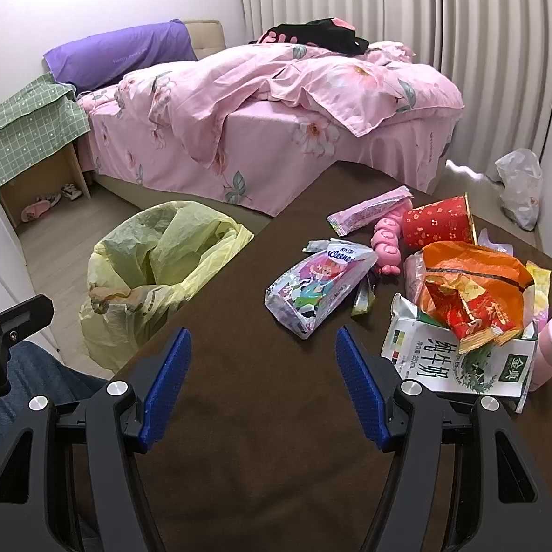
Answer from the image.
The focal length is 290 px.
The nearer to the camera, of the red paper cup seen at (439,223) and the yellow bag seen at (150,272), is the red paper cup.
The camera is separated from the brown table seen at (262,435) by 182 mm.
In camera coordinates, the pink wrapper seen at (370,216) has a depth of 338 mm.
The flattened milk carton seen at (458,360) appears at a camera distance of 179 mm.
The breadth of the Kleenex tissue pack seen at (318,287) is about 57 mm.
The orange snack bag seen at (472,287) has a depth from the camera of 195 mm.
